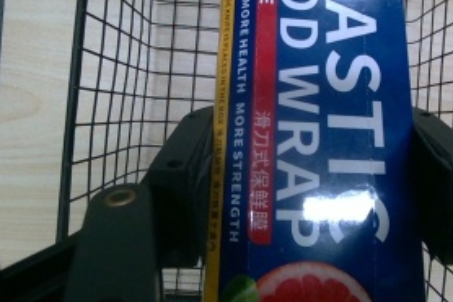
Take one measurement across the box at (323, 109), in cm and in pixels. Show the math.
Actual size ≈ 4.8 cm
Endpoints: (215, 109), (409, 109)
Size in pixels = 409 − 215 = 194 px
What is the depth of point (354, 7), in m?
0.09
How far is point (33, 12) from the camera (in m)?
0.19
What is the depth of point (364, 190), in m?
0.08
